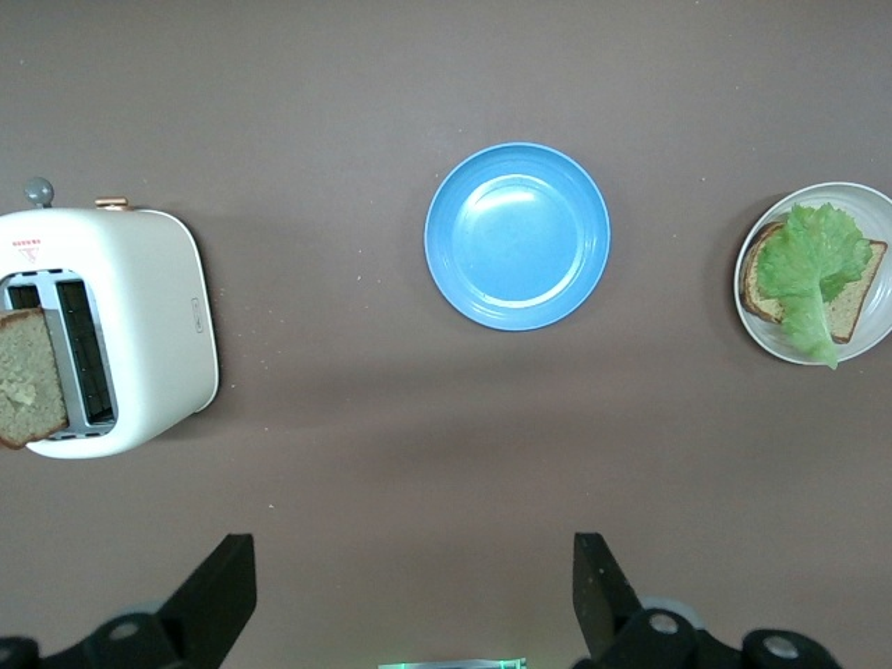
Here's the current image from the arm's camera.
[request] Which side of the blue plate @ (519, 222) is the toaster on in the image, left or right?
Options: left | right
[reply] left
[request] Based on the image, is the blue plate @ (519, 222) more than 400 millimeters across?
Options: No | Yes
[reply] No
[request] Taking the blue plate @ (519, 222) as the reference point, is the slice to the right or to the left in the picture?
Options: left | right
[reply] left
